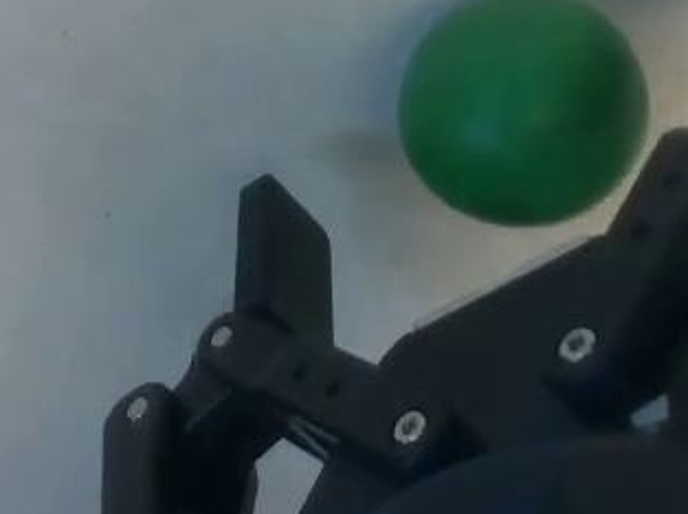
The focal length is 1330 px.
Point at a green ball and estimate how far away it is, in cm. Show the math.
Pixel: (526, 108)
Endpoints: (406, 72), (640, 142)
Size in the image = sqrt((640 - 406)^2 + (142 - 72)^2) = 244 px
Physical size ≈ 4.2 cm
Depth = focal length * physical size / size in the image = 1330 * 4.2 / 244 = 22.9 cm
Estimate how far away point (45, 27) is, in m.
0.266
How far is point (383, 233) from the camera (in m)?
0.293
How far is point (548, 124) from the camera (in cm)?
22.1
